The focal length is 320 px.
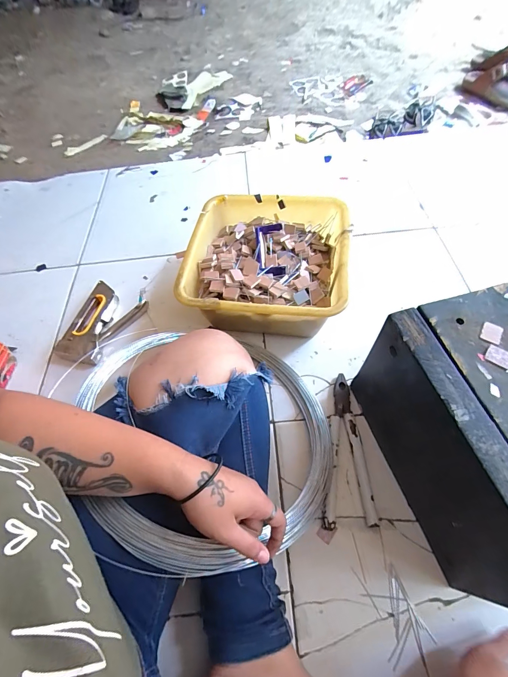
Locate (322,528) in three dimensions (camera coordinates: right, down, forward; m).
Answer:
(0.092, 0.256, 0.433)

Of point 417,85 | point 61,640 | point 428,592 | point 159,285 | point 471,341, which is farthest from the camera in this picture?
point 417,85

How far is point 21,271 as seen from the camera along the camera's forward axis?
736mm

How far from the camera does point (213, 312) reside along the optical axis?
0.536 m

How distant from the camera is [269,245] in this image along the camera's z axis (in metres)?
0.596

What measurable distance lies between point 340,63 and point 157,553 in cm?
194.5

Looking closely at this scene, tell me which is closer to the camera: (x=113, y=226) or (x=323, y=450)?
(x=323, y=450)

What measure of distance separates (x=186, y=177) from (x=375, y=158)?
0.524 metres

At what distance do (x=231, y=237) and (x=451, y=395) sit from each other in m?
0.470

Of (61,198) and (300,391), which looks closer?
(300,391)

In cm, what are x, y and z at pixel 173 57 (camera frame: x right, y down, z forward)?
(-47.9, -168.2, 192.7)

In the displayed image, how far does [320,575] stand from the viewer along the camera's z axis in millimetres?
409

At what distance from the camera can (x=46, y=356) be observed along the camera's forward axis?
617 millimetres

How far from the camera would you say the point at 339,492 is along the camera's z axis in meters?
0.455

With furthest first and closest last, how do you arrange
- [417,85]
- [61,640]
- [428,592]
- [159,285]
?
[417,85] > [159,285] > [428,592] > [61,640]

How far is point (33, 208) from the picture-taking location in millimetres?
890

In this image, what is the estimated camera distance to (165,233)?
786 mm

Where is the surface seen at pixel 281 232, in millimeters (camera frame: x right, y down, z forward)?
(52, -201, 612)

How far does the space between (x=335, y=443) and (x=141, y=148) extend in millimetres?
1383

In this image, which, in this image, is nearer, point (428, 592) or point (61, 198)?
point (428, 592)

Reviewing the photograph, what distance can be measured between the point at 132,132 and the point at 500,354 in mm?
1570

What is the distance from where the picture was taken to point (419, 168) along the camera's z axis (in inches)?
33.99

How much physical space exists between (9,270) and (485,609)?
103.2cm
